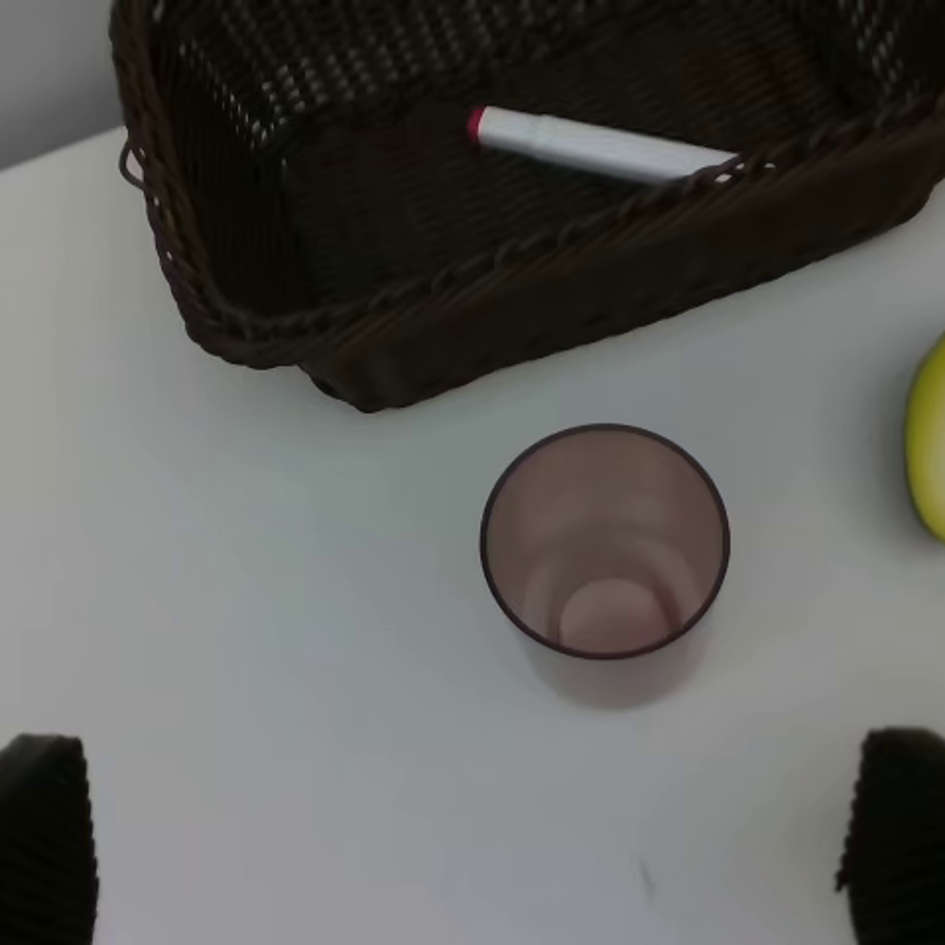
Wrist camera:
offset from gripper axis to the white marker at pixel (601,144):
right: 2.4 in, then up: 0.5 in
gripper advance needed to reach the white marker at pixel (601,144):
15.3 in
